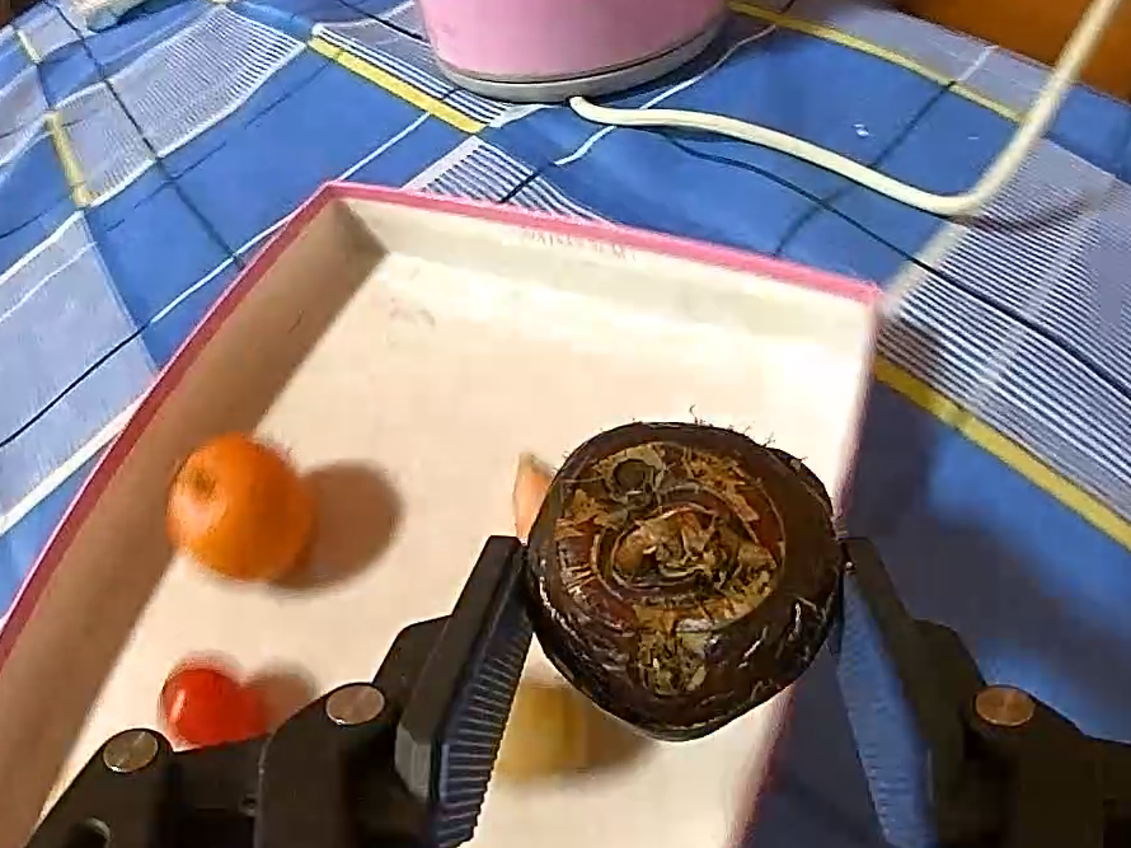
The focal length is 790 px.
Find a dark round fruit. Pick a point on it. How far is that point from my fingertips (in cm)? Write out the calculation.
Where the fingertips would meet: at (683, 562), depth ~ 12.9 cm
Dark round fruit: at (680, 579), depth ~ 10.2 cm
Forward = object depth - fingertip depth = 10.2 - 12.9 = -2.7 cm
Right of the fingertips ~ -0.1 cm
Down from the fingertips ~ -0.5 cm
Total distance = sqrt(forward**2 + right**2 + down**2) = sqrt((-2.7)**2 + (-0.1)**2 + (-0.5)**2) = 2.7 cm
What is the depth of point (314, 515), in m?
0.198
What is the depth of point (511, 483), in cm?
20.3
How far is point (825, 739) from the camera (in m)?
0.162
